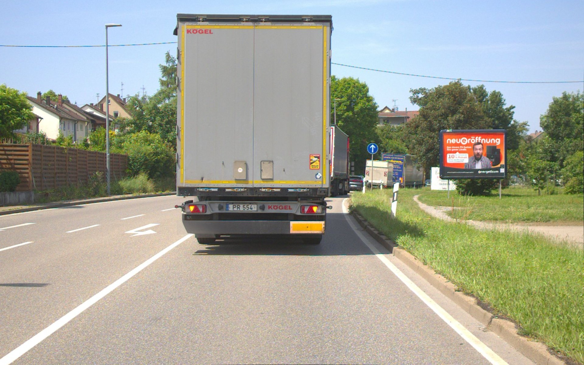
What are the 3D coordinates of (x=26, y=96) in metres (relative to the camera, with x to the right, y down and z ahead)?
(-9.10, -2.83, 36.02)

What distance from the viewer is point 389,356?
27.3 feet

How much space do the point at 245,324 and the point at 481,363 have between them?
273 centimetres

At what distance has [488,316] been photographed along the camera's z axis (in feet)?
33.0

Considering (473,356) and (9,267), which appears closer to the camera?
(473,356)

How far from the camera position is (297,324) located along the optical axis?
10.00m

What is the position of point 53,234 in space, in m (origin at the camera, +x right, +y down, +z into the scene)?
(-5.06, 1.19, 22.28)

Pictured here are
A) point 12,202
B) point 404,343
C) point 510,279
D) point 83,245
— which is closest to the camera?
point 404,343

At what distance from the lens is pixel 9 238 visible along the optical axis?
843 inches

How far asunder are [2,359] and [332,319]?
11.5ft

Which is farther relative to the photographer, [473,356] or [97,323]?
[97,323]

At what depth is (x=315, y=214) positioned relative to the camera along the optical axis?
1703 centimetres

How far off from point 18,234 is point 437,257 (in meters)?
11.2

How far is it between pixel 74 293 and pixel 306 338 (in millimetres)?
4116

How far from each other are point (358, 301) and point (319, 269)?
366 centimetres

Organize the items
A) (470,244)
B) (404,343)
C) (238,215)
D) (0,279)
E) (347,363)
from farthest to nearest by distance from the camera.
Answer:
(238,215) → (470,244) → (0,279) → (404,343) → (347,363)

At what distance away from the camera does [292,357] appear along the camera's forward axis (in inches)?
324

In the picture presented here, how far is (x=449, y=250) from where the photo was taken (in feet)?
52.0

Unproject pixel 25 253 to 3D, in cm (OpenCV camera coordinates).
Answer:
(-448, 125, 1766)

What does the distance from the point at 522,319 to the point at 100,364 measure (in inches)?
147

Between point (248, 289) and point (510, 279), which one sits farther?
point (248, 289)

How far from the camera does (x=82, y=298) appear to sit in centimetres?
1191

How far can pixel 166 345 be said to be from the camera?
28.9ft
